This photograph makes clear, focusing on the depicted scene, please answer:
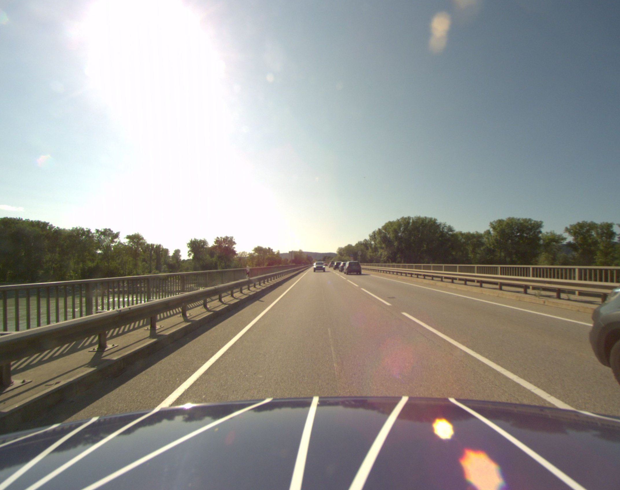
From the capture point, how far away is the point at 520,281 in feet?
30.4

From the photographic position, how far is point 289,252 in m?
48.9

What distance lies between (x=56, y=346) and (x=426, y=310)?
8.67 m

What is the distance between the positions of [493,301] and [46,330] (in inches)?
496

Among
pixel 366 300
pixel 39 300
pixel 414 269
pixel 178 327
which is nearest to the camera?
pixel 39 300

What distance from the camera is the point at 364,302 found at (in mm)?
10347

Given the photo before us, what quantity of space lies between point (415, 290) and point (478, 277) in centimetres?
303

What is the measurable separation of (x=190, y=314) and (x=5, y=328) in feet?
13.5

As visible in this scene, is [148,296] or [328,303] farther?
[328,303]

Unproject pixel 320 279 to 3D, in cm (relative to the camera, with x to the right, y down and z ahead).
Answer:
(109, 329, 2458)

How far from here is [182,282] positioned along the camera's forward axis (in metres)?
9.07

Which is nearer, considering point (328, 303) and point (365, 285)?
point (328, 303)

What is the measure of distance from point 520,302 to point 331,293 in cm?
789

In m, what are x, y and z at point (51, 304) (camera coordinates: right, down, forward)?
(-4.51, 1.04, 4.67)

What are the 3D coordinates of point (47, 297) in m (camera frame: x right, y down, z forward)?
(-4.50, 0.91, 4.61)

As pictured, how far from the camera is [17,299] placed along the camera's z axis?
412 cm

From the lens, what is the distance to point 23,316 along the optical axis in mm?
4228

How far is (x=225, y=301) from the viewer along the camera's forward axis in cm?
1036

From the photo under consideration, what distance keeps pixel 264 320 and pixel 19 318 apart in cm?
490

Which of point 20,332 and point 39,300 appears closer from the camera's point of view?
point 20,332

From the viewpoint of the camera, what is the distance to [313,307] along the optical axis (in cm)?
957

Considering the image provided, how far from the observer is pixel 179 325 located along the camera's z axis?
6579mm

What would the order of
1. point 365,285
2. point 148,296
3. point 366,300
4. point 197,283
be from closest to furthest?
point 148,296, point 197,283, point 366,300, point 365,285
